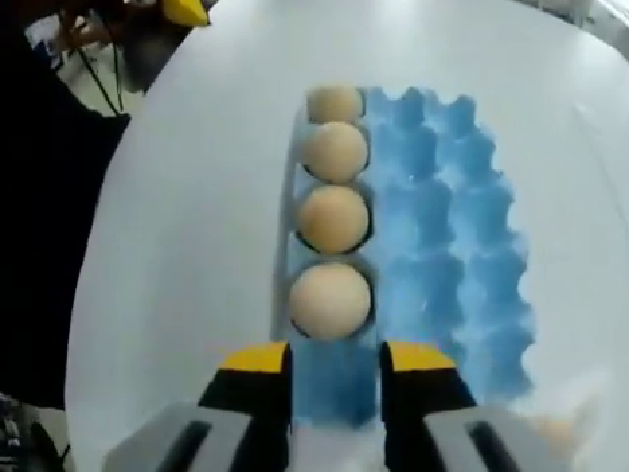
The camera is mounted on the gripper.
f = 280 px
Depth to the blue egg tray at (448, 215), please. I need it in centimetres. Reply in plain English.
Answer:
The blue egg tray at (448, 215) appears at a camera distance of 15.6 cm.
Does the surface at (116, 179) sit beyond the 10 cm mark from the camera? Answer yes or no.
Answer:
Yes.
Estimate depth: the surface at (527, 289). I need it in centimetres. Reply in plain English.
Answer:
The distance between the lens and the surface at (527, 289) is 16.1 cm.
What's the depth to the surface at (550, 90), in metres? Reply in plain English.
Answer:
The estimated depth of the surface at (550, 90) from the camera is 0.239 m.
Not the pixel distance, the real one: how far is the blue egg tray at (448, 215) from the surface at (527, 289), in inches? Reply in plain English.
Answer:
The distance separating the blue egg tray at (448, 215) and the surface at (527, 289) is roughly 3.6 in.
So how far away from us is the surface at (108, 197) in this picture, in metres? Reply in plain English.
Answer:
From the lens, the surface at (108, 197) is about 0.232 m away.
